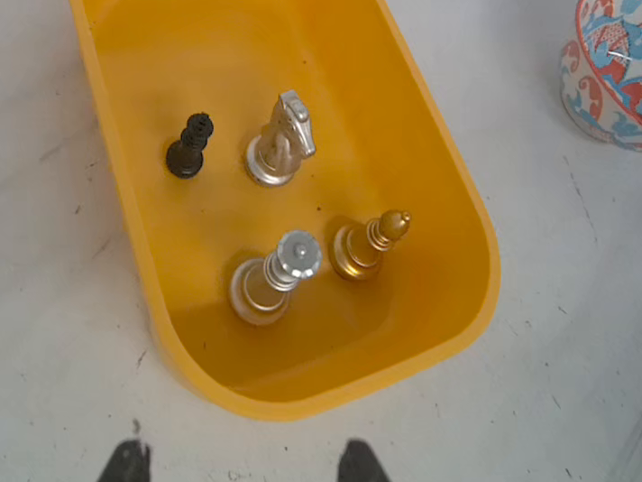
[INFO] distance camera to point (317, 452): 12 inches
[INFO] distance camera to point (197, 385): 9 inches
[INFO] distance camera to point (302, 331): 12 inches
[INFO] distance camera to point (144, 53): 12 inches
[INFO] distance camera to point (530, 91): 17 inches
